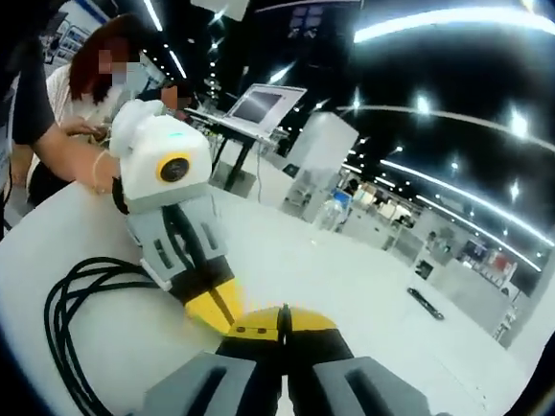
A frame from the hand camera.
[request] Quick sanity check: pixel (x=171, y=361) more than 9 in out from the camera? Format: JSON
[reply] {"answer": false}
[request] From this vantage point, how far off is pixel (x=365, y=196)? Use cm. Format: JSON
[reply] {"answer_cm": 467.7}
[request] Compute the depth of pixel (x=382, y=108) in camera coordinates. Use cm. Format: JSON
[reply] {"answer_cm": 308.9}
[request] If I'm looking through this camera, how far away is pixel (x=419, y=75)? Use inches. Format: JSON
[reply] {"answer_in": 70.8}
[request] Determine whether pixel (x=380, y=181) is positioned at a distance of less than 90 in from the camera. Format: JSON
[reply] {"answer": false}
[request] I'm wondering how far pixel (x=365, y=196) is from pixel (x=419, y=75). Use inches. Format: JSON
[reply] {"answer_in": 128.9}
